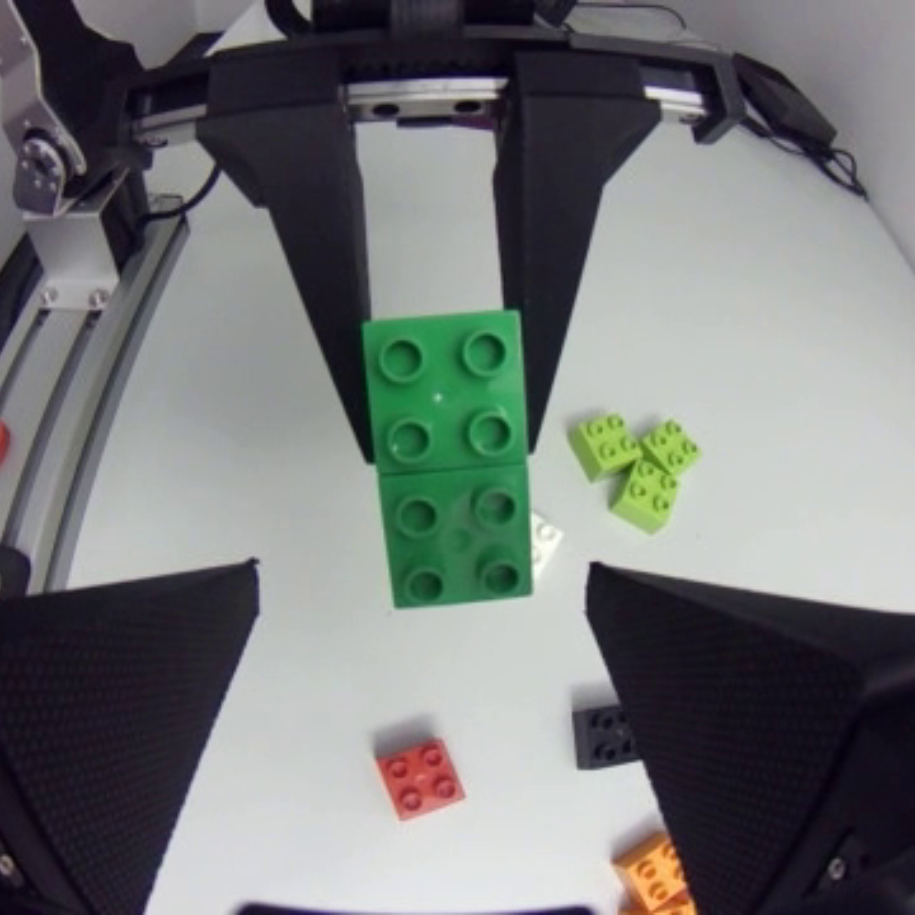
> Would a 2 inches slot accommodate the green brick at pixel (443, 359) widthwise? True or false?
true
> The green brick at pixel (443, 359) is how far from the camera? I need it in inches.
4.4 inches
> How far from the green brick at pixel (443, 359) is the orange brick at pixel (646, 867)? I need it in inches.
10.2 inches
